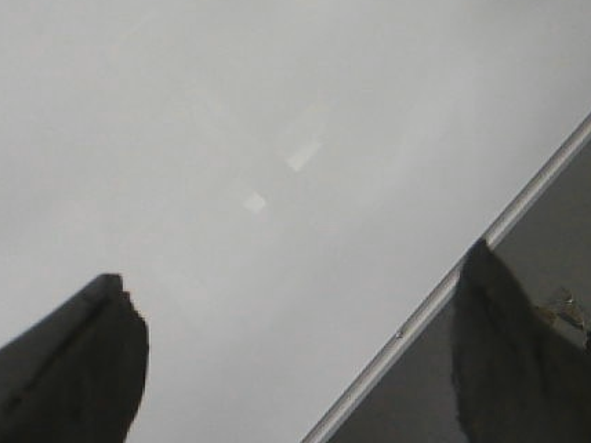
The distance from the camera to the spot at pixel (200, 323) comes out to 36 centimeters.
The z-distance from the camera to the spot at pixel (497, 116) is 43 centimeters.
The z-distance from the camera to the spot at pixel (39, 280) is 31 centimeters.
